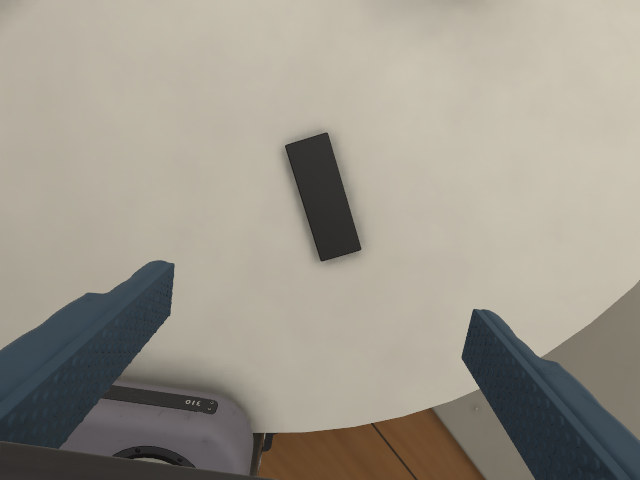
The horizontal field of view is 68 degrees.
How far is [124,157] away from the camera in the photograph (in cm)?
53.8

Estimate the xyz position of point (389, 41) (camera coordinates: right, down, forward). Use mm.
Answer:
(75, -214, 510)

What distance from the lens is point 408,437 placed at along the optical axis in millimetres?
1145

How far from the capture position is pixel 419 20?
1.659ft

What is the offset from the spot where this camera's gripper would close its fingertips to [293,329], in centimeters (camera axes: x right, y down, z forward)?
(-3.3, 7.9, 37.7)

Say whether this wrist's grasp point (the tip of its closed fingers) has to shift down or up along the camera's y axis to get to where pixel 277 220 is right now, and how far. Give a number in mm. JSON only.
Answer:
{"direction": "up", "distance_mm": 54}

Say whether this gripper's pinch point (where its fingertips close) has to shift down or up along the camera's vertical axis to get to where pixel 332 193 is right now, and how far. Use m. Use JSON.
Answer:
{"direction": "up", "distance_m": 0.084}

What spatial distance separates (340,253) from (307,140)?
0.134m

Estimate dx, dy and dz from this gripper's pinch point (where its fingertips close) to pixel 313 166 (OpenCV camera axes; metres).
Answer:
(-0.008, -0.113, 0.322)

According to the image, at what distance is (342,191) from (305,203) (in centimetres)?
4.4

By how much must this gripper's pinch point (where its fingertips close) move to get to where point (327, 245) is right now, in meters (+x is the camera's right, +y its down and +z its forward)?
(0.008, -0.025, 0.341)

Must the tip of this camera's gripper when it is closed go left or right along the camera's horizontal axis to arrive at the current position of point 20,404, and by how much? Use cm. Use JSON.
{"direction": "left", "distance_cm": 6.3}

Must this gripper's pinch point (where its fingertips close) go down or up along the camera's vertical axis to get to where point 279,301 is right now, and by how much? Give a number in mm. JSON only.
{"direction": "down", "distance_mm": 44}

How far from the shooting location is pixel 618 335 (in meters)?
1.060

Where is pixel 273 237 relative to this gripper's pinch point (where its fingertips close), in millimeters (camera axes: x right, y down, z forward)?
(-55, -34, 352)

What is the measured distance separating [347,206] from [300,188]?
0.057 m

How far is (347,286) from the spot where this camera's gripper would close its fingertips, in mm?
367

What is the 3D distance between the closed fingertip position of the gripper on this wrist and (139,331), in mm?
75

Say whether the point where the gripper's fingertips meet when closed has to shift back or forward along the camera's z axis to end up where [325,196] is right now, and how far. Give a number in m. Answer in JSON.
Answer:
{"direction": "forward", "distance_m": 0.329}

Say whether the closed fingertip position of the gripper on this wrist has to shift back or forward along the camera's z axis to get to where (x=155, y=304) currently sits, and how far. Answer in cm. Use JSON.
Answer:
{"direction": "back", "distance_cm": 2.4}
